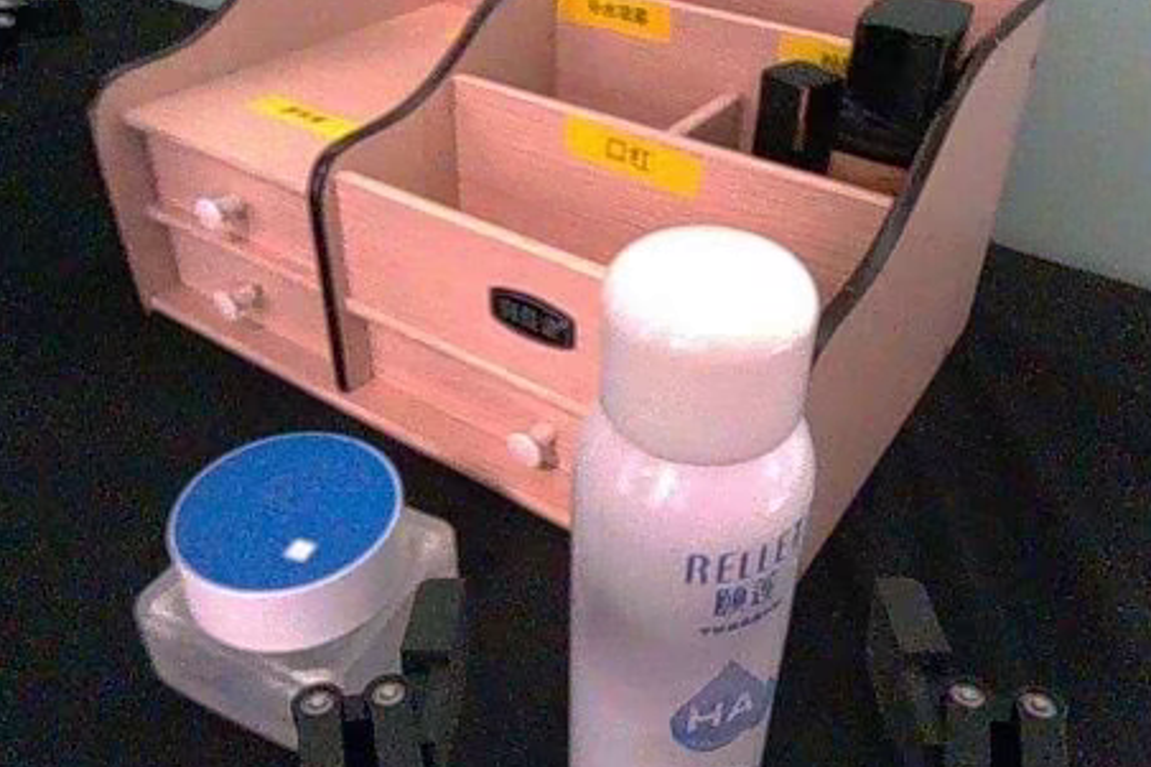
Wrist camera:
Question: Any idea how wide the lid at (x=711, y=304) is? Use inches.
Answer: 1.3 in.

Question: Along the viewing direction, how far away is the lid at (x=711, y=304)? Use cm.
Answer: 15.5 cm.

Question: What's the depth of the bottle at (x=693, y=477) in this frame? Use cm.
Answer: 16.3 cm.

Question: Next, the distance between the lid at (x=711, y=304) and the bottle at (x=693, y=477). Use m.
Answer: 0.029 m.

